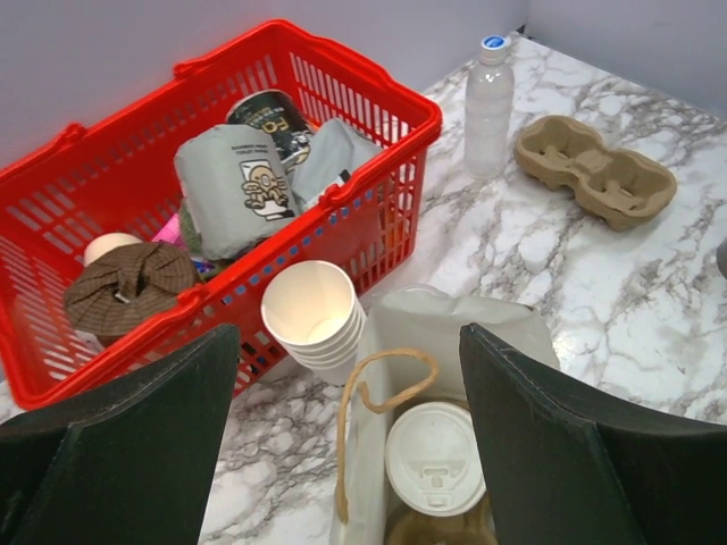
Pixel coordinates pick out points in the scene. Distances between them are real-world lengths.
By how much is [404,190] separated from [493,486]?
0.414 meters

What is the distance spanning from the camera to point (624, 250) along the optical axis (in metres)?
0.598

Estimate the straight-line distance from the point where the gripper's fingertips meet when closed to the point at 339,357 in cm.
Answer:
29.8

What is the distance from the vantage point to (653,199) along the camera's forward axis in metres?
0.563

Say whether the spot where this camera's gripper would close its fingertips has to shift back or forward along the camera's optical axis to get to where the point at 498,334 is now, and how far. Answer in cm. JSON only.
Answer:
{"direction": "forward", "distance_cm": 15.9}

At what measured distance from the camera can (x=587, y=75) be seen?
79.7cm

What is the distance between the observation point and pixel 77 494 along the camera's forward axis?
0.066 metres

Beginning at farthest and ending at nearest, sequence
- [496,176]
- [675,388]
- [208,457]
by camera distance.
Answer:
[496,176] → [675,388] → [208,457]

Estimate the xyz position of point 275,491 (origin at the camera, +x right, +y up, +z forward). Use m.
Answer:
(-0.103, -0.241, 0.500)

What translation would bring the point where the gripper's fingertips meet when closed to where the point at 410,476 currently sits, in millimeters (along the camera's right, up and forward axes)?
(43, -144, 215)

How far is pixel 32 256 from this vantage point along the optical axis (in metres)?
0.530

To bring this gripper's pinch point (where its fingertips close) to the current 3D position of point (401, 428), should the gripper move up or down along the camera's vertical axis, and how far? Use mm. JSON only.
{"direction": "down", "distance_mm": 110}

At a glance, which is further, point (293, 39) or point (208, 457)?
point (293, 39)

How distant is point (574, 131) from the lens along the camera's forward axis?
2.119 feet

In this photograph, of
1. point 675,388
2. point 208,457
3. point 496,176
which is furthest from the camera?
point 496,176

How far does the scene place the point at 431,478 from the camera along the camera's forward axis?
35.9 centimetres

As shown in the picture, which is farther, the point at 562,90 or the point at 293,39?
the point at 562,90

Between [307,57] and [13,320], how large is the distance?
43.7 centimetres

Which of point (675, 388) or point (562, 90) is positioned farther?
point (562, 90)

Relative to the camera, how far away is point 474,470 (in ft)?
1.154

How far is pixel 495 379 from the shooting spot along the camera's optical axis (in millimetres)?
109

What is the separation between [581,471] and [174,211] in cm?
67.2

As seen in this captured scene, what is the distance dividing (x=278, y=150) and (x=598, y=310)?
443 millimetres

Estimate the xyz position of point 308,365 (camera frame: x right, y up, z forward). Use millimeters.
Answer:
(-59, -88, 451)

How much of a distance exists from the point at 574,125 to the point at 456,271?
0.924 ft

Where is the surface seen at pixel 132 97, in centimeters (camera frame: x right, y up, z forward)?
(-28.7, 22.1, 53.9)

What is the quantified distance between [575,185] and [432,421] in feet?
1.351
